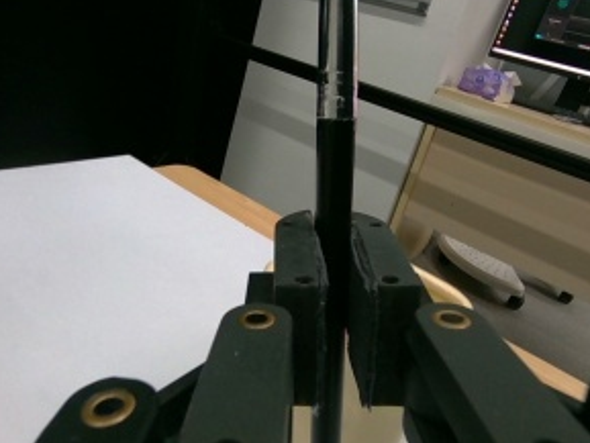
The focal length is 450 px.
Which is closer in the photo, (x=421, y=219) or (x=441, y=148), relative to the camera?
(x=441, y=148)

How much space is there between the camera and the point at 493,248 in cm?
135.7

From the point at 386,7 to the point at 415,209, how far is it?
62.1 cm

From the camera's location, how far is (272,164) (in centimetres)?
170.4

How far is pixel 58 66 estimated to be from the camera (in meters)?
1.12

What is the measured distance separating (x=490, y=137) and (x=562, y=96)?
81.7cm

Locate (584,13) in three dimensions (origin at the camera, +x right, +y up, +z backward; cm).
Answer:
(91.6, 65.8, -139.9)

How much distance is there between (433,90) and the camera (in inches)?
50.83

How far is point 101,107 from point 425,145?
0.97m

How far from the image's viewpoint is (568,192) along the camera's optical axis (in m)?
1.19

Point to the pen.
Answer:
(335,131)

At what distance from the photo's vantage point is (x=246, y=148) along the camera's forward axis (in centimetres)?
176.6

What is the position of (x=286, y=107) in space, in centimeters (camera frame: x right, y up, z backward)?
(-3.0, 41.5, -161.3)

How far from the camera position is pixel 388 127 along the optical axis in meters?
1.41

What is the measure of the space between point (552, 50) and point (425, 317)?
1.73 metres

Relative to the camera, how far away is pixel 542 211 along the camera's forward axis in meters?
1.25

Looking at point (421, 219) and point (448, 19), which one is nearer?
point (448, 19)

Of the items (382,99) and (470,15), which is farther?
(470,15)
